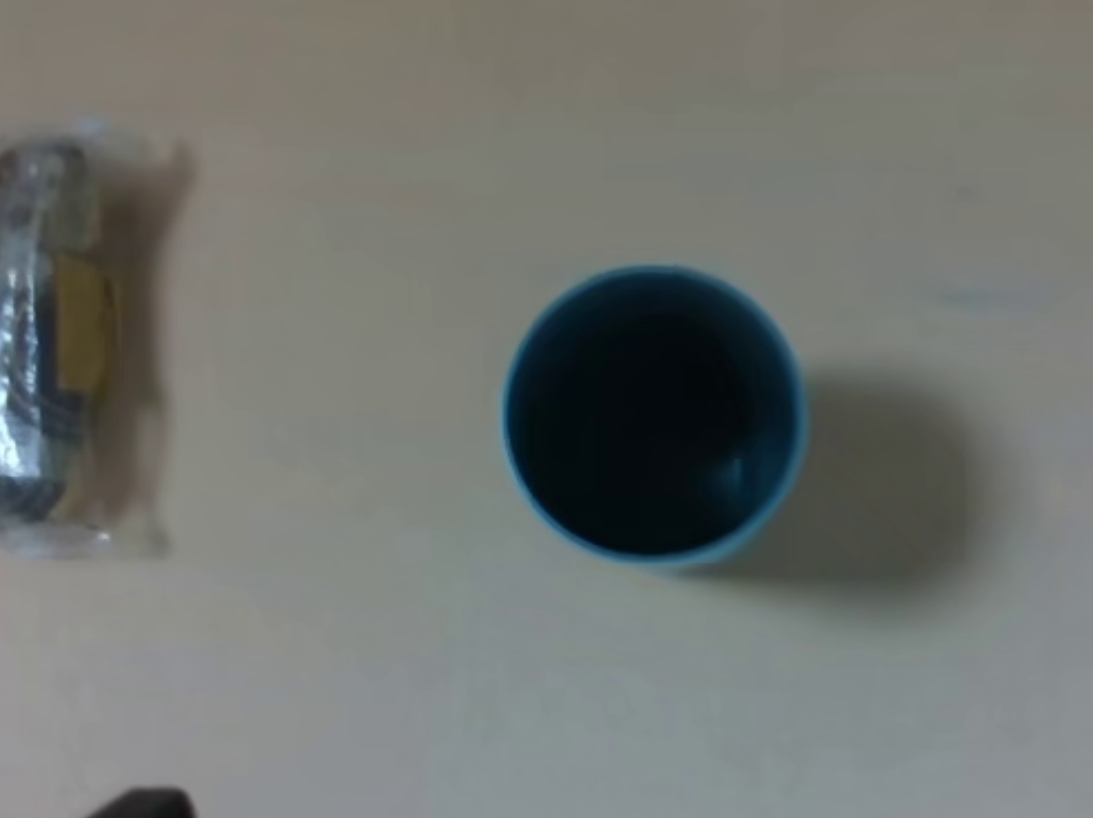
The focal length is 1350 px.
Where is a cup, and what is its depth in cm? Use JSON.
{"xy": [657, 404], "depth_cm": 41.5}
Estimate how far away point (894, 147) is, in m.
0.42
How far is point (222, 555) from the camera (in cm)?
41.5
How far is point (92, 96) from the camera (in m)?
0.43
